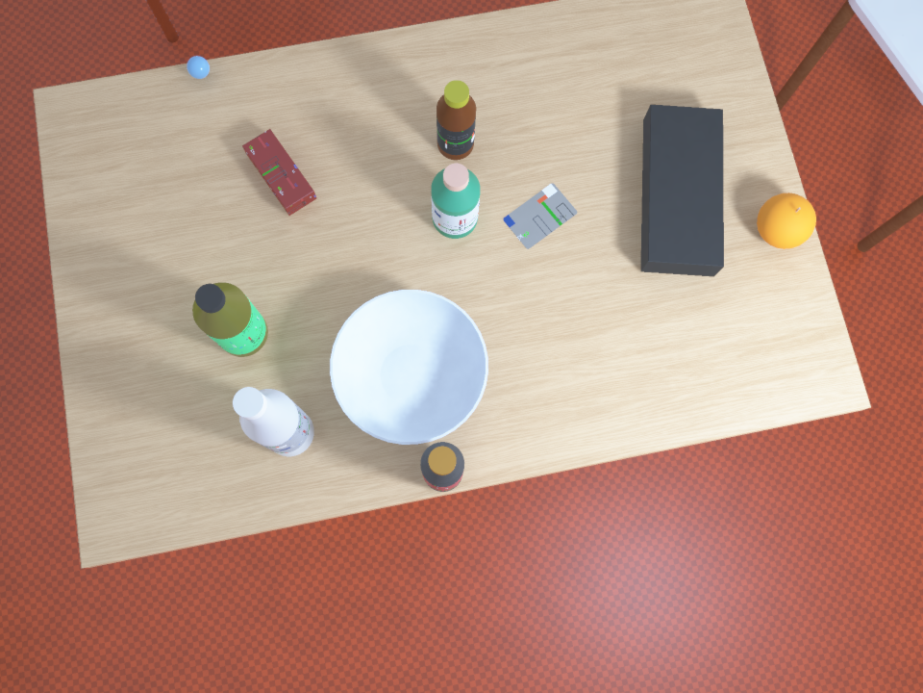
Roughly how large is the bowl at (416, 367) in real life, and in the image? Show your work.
Real span ~ 19.0 cm
Opposite edges: (330, 367), (487, 367)
Span in pixels = 487 - 330 = 157 px
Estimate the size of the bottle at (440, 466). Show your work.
Real span ~ 4.8 cm
Opposite edges: (420, 466), (463, 466)
Span in pixels = 463 - 420 = 43 px
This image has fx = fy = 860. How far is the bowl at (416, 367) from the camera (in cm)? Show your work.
Depth = focal length * real span / span in pixels = 860 * 19.0 / 157 = 104.1 cm
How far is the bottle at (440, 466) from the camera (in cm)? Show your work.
Depth = focal length * real span / span in pixels = 860 * 4.8 / 43 = 96.0 cm
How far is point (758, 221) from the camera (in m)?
1.11
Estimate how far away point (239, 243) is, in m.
1.12
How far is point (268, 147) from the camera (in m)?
1.12
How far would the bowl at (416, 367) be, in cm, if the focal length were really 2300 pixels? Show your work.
Depth = focal length * real span / span in pixels = 2300 * 19.0 / 157 = 278.3 cm
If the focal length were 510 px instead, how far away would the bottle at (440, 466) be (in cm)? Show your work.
Depth = focal length * real span / span in pixels = 510 * 4.8 / 43 = 56.9 cm
